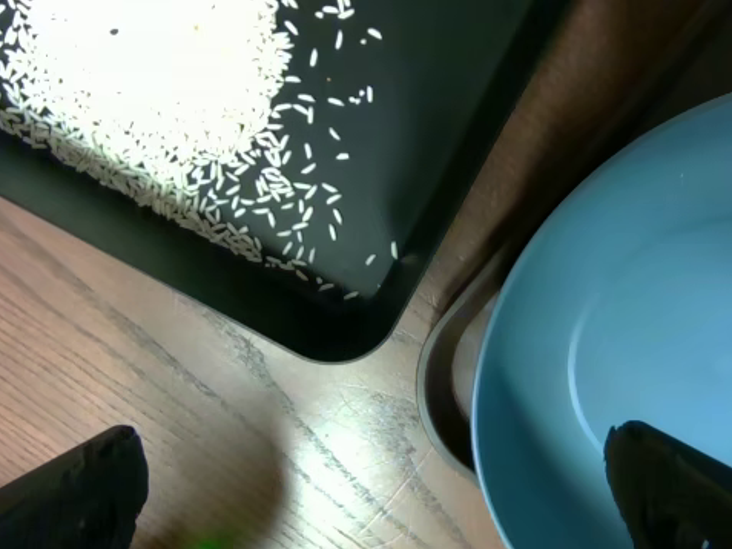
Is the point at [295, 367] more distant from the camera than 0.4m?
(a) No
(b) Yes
a

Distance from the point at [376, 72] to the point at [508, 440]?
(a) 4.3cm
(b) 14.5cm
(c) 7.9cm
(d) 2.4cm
b

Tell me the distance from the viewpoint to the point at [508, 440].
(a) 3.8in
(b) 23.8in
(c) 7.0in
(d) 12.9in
c

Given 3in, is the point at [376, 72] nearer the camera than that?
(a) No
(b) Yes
a

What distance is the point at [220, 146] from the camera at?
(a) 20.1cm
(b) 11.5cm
a

